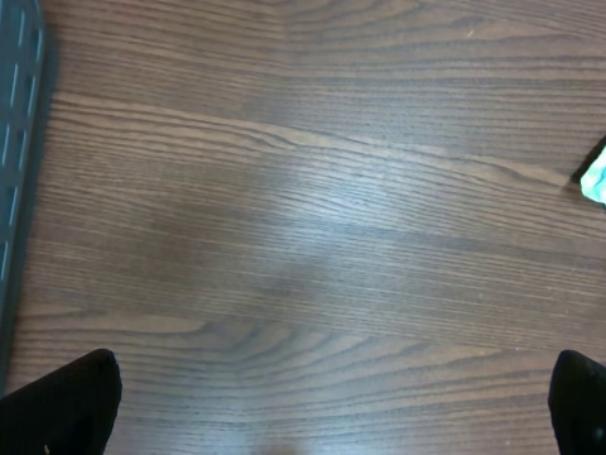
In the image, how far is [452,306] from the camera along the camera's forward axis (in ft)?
1.124

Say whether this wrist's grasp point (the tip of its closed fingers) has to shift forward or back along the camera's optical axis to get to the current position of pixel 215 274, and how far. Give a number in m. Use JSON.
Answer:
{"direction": "forward", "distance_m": 0.237}

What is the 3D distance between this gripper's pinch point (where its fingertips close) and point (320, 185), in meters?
0.250

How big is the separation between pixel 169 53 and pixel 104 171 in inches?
4.14

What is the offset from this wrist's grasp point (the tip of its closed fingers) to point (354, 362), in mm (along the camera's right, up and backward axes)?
(38, -78, -244)

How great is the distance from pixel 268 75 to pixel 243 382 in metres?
0.248

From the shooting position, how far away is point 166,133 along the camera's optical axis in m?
0.329

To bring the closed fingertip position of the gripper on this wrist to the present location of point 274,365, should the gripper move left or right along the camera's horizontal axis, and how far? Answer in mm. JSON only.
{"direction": "left", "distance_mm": 28}

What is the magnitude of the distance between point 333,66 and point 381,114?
0.055 m

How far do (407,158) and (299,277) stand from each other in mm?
133

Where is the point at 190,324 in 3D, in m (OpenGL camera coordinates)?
(-0.089, -0.077, -0.331)

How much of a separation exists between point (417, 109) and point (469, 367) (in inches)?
8.85

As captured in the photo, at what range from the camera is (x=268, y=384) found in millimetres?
335

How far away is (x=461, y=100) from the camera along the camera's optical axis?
0.341 metres

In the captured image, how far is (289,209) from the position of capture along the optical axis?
13.16 inches

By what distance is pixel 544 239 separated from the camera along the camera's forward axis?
0.346 m

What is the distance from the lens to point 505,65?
0.343m

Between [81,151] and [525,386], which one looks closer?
[81,151]

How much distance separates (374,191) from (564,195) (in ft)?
0.567

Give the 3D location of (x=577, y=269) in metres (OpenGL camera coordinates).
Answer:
(0.245, -0.038, -0.348)

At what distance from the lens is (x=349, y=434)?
0.339m

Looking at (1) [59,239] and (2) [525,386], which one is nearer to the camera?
(1) [59,239]

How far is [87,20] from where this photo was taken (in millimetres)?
325

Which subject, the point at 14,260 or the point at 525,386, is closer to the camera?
the point at 14,260

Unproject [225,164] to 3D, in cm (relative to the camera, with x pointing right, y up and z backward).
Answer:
(-6.1, 5.0, -33.1)
